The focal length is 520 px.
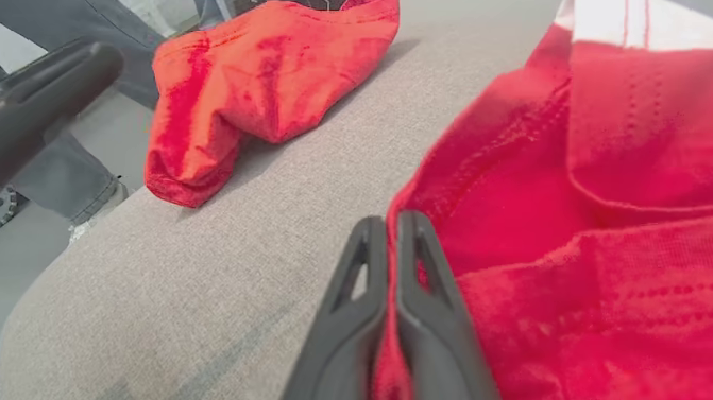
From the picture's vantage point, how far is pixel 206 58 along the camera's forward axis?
14.81 inches

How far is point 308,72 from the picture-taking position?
0.418 meters

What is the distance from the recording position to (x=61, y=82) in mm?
173

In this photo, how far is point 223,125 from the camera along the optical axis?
382 mm
